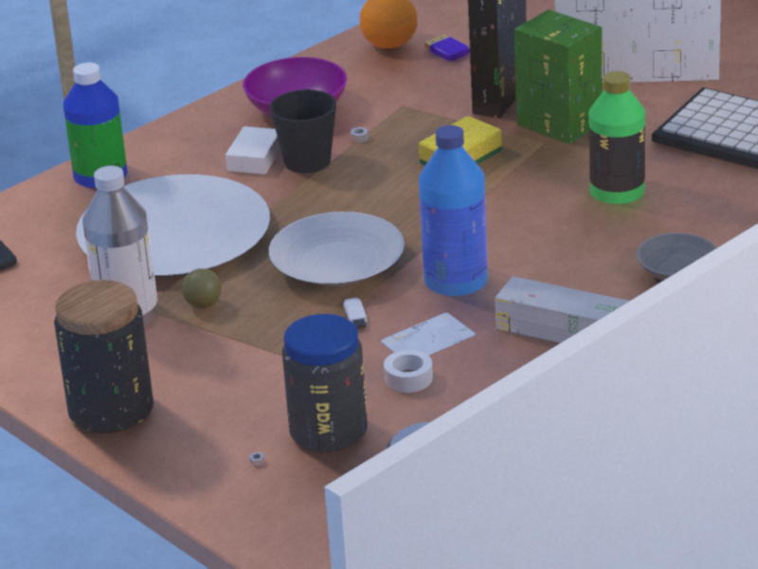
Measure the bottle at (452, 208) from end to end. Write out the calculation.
Real span ~ 18.9 cm
Edges: (449, 125), (456, 295)
Span in the image = sqrt((456 - 449)**2 + (295 - 125)**2) = 170 px
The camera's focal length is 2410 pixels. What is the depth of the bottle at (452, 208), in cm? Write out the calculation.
Distance from the camera = focal length * real span / span in the image = 2410 * 18.9 / 170 = 267.9 cm
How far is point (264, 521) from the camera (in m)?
2.28
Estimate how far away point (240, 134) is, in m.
2.87
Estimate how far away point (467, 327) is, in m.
2.54
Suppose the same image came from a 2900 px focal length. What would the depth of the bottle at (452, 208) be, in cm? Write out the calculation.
Distance from the camera = focal length * real span / span in the image = 2900 * 18.9 / 170 = 322.4 cm
